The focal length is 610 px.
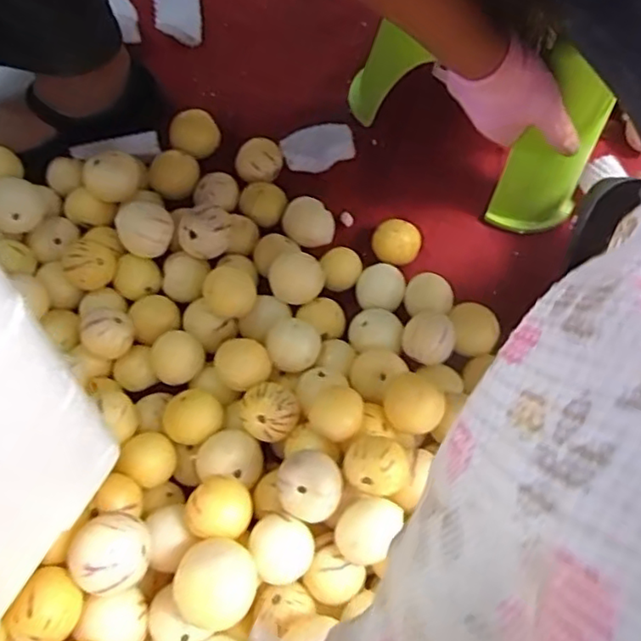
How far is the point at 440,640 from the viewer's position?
73mm

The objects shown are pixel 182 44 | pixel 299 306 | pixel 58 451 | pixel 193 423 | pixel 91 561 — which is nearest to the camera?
pixel 58 451

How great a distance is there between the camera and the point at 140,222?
1.832 ft

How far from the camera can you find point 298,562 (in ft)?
1.51

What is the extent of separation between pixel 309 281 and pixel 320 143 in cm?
17.9

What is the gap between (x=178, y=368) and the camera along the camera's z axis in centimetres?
54.8

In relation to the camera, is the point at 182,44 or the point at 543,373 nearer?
the point at 543,373

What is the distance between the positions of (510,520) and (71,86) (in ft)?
2.06

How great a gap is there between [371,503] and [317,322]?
18.1 centimetres

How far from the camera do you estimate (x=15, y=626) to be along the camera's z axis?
0.42 m

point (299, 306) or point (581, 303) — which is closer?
point (581, 303)

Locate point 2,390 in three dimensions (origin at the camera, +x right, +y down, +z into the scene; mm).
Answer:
(-132, 28, 261)

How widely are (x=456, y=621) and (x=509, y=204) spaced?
607 mm

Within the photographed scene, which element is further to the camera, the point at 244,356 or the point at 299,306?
the point at 299,306

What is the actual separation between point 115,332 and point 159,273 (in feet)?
0.27

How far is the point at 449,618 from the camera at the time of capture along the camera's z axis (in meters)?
0.07

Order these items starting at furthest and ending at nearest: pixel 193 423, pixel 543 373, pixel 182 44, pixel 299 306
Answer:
pixel 182 44 → pixel 299 306 → pixel 193 423 → pixel 543 373

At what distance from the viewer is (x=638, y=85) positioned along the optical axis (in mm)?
276

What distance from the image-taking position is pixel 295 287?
56.8 centimetres

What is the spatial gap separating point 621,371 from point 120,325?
0.53m

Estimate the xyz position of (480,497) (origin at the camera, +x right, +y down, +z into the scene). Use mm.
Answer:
(18, 19, 70)

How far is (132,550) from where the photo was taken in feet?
1.42

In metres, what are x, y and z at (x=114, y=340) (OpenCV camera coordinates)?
(-0.179, 0.016, 0.539)
